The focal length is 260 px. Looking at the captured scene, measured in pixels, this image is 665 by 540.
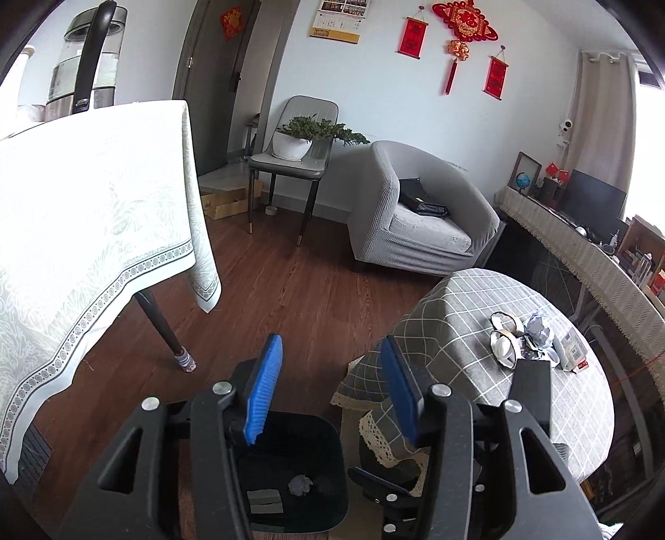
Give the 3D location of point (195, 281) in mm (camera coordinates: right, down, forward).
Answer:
(-278, 11, 476)

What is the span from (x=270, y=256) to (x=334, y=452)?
3.386ft

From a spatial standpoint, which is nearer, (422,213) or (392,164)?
(422,213)

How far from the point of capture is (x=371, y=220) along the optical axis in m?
1.10

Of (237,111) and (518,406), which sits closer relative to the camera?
(518,406)

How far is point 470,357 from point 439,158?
62.69 inches

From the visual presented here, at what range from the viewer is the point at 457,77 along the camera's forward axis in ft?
3.69

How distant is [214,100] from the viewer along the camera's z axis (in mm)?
1802

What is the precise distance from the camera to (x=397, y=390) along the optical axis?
92 mm

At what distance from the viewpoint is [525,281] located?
5.049 feet

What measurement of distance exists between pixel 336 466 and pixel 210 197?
5.347 feet

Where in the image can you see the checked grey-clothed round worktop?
(478, 332)

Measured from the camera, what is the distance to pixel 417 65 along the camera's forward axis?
1137 mm

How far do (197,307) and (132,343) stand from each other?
0.30 m

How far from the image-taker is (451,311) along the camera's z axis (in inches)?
13.25

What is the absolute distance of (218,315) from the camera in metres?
0.88

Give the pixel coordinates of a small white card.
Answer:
[572,351]

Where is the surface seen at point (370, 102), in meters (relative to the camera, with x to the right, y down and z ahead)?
(0.256, -1.093, 1.331)

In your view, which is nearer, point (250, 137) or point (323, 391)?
point (323, 391)
